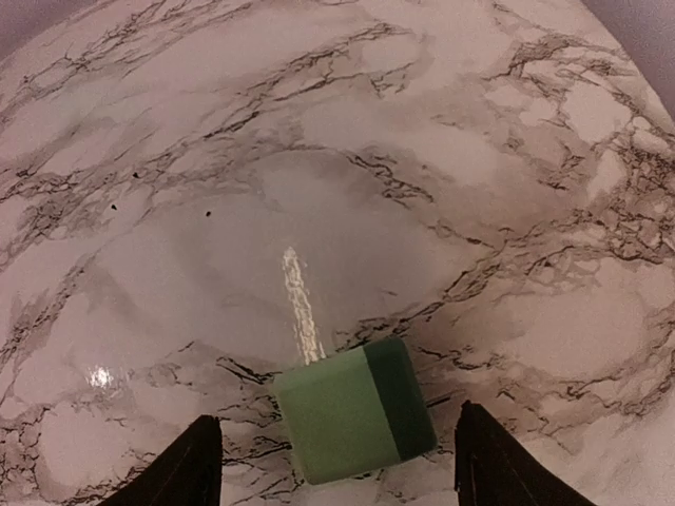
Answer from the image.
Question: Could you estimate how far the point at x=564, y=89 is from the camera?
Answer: I'd estimate 16.6 cm.

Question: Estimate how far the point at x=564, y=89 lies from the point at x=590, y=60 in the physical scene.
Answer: They're about 4.6 cm apart.

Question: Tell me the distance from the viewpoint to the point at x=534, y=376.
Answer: That's 12.6 cm.

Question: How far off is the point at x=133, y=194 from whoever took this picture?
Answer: It's about 16.5 cm away.

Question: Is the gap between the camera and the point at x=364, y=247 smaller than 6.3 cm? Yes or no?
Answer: No.

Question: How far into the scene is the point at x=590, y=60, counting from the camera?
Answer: I'd say 17.2 cm.

